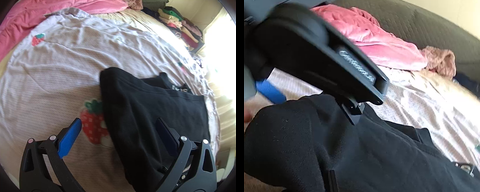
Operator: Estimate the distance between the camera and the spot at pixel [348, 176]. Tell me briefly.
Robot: 13.7 centimeters or so.
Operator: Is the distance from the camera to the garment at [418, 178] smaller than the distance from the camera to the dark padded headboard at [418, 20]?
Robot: yes
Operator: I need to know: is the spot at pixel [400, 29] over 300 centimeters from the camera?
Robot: no
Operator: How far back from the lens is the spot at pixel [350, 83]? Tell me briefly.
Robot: 10.6 centimeters or so.
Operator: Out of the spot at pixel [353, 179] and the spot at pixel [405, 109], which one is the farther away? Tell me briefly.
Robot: Looks like the spot at pixel [405, 109].
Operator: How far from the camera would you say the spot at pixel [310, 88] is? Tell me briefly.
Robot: The spot at pixel [310, 88] sits about 31.0 centimeters away.
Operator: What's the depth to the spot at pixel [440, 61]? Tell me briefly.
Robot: It's 146.2 centimeters away.
